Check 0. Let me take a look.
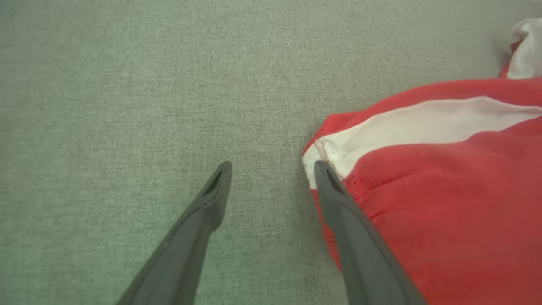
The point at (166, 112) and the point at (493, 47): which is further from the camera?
point at (493, 47)
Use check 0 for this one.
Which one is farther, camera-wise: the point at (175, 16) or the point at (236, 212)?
point at (175, 16)
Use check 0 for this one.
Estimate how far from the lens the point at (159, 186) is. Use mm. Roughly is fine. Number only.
110
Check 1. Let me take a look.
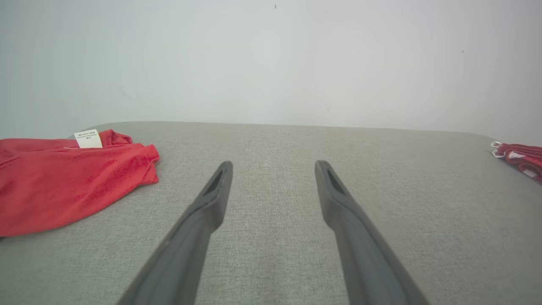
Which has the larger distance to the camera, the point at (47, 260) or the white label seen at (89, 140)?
white label seen at (89, 140)
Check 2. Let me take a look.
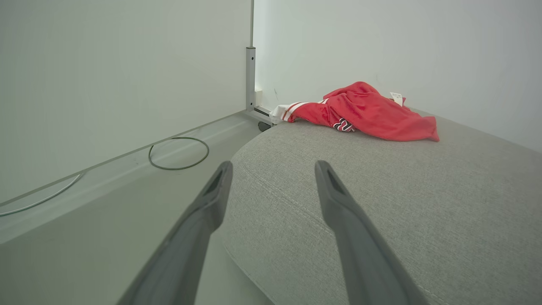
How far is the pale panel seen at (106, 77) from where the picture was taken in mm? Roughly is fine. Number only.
541
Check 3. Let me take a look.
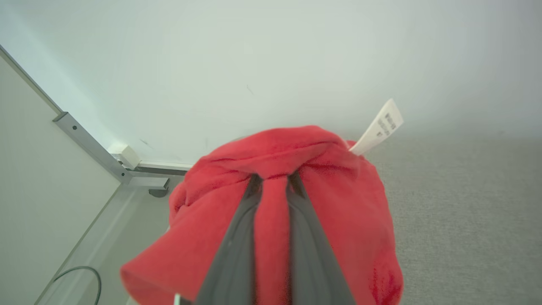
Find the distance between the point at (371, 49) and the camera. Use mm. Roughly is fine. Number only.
358
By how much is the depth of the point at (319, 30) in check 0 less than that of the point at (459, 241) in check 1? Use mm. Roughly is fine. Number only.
54
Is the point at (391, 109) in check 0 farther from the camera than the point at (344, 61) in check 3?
No.
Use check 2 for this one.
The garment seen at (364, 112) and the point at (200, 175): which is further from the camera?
point at (200, 175)
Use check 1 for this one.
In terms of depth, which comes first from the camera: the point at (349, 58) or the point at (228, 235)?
point at (228, 235)
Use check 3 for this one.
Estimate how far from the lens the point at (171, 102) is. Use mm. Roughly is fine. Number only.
542
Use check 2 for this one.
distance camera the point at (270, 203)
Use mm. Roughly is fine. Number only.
284
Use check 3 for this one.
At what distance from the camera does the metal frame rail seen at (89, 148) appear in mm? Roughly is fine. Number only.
630
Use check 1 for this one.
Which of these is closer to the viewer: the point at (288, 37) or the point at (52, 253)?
point at (52, 253)
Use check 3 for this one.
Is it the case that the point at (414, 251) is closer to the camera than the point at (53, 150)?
Yes.
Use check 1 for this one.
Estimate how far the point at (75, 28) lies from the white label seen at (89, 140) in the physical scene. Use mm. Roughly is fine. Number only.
426
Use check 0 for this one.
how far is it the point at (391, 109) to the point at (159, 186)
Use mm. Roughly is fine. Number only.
147
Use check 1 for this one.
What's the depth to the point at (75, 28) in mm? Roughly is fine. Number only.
467
